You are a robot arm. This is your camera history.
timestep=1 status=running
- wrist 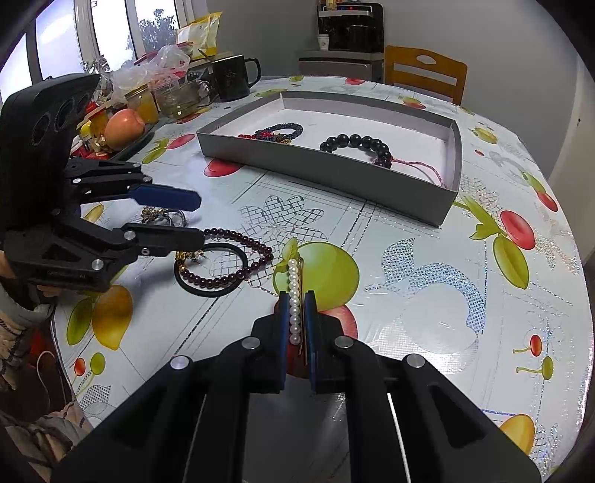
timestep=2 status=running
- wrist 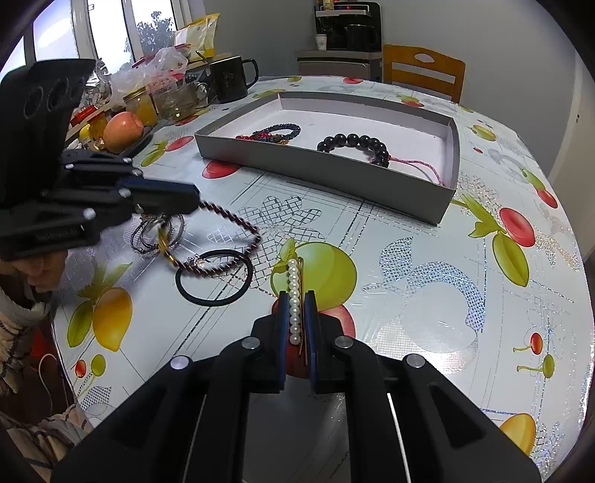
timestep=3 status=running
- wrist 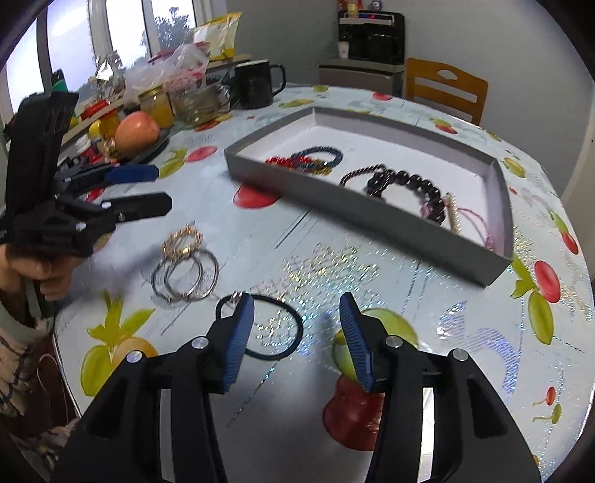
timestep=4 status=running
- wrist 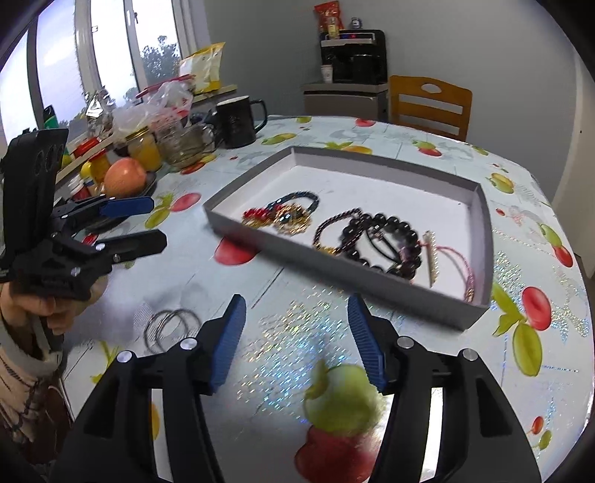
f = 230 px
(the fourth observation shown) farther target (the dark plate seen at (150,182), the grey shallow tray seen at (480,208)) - The dark plate.
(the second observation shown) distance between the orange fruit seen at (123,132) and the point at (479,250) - 55.5 cm.
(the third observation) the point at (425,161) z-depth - 25.0 cm.
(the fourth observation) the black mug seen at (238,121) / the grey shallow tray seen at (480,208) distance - 47.9 cm.
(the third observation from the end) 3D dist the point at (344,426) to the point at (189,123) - 54.7 cm.
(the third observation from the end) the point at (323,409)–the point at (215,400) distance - 6.7 cm.
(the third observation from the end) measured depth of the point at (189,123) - 41.3 cm.
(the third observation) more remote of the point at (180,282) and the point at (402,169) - The point at (402,169).
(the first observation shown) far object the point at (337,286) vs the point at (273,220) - The point at (273,220).
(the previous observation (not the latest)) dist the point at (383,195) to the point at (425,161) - 11.1 cm.
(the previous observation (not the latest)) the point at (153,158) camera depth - 34.9 cm.
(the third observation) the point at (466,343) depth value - 11.0 cm.
